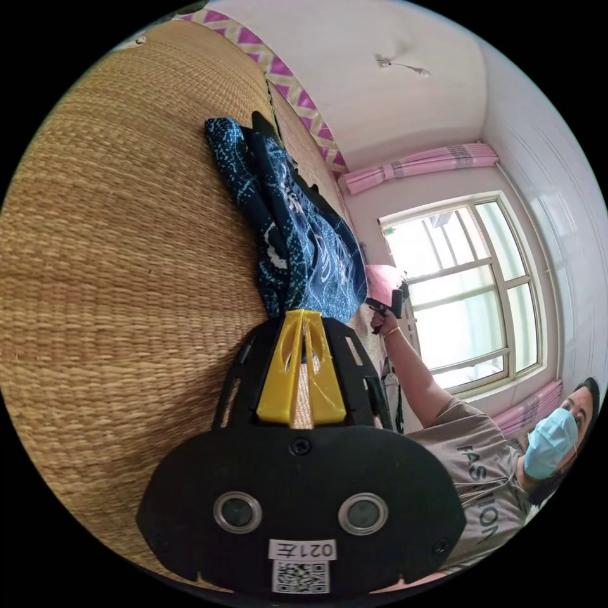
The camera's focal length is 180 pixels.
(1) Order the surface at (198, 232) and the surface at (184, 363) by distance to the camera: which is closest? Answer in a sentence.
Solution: Between the surface at (198, 232) and the surface at (184, 363), the one more in the foreground is the surface at (184, 363).
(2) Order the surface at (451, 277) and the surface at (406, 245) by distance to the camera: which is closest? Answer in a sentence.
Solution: Between the surface at (451, 277) and the surface at (406, 245), the one more in the foreground is the surface at (451, 277).
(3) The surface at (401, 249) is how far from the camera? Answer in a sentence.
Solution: The surface at (401, 249) lies at roughly 8 feet from the camera.
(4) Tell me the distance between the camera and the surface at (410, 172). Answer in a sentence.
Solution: The surface at (410, 172) is at a depth of 6 feet.
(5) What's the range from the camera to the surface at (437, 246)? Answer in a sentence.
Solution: Relative to the camera, the surface at (437, 246) sits at a depth of 7 feet.
